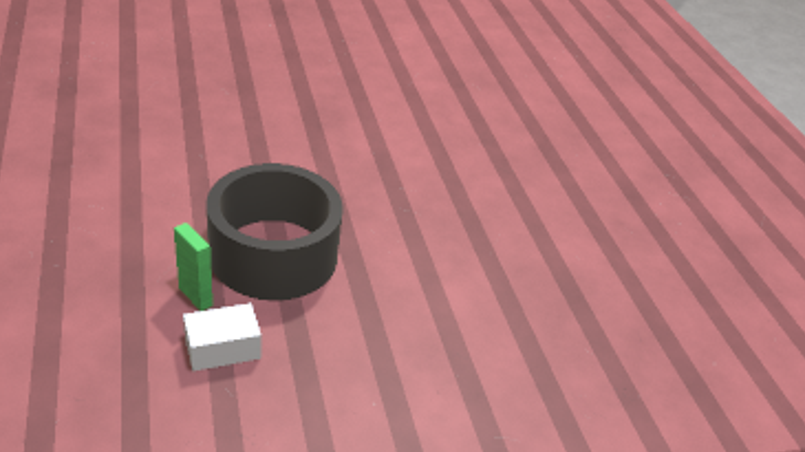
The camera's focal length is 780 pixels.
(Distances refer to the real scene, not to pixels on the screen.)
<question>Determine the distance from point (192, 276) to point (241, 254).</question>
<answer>0.03 m</answer>
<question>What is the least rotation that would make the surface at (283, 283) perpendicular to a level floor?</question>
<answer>0 degrees</answer>
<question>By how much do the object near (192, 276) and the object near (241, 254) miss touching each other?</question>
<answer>0.02 m</answer>
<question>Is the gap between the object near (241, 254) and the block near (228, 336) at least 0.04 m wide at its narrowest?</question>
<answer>no</answer>
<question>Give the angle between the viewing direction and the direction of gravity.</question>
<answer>50 degrees</answer>
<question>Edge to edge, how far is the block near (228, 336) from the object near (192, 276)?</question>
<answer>0.02 m</answer>
